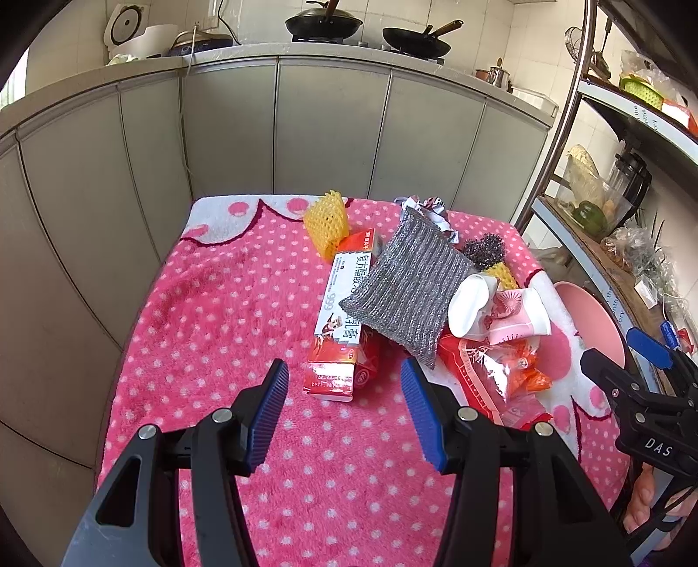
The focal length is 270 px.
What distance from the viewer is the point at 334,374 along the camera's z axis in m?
0.18

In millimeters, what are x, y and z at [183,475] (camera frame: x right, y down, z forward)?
(-110, 121, 127)

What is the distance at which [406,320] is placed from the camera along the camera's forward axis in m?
0.20

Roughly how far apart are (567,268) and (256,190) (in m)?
1.17

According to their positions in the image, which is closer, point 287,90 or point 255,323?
point 255,323

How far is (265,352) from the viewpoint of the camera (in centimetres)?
20.6

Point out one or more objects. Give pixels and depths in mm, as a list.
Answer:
- pink dotted blanket [210, 323]: 215 mm
- silver scouring cloth [410, 284]: 223 mm
- red-and-white carton [343, 314]: 207 mm

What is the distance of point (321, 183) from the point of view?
1019 mm

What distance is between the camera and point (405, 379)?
0.375 feet

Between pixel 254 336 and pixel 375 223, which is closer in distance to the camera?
pixel 254 336

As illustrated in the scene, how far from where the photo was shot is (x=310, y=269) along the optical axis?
278 millimetres

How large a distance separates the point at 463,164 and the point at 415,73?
0.44 m

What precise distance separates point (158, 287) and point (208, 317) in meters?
0.07

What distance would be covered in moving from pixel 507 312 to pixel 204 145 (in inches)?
43.68

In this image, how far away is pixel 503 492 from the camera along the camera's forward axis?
138 mm

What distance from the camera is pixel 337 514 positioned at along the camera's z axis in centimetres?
12.9

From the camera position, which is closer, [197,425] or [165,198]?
[197,425]

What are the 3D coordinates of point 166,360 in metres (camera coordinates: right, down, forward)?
(-0.148, 0.052, 0.181)
